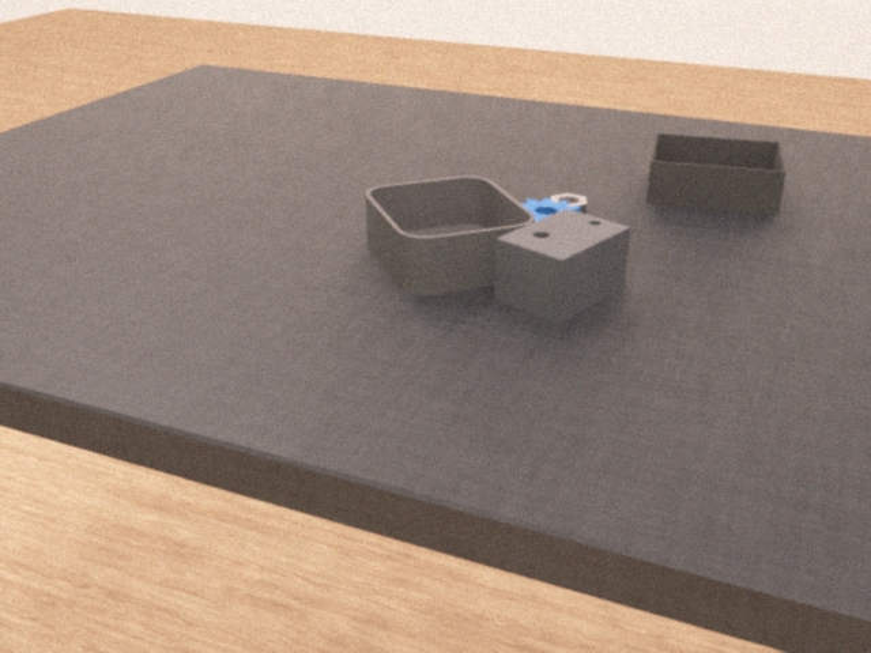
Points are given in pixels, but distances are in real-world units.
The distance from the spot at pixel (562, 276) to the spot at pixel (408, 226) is 6.6 in.
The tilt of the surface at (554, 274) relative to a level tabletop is 90 deg.
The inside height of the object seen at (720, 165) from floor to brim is 1.2 in.
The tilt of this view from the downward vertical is 63 deg.
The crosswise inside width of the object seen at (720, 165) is 3.0 in.
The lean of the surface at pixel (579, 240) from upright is 90 deg.
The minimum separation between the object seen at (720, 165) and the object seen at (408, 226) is 5.5 in.
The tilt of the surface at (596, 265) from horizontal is 90 deg.
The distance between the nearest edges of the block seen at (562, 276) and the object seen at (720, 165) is 5.8 in.
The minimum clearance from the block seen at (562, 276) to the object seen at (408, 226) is 0.2 in.
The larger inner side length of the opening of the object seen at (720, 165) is 3.7 in.
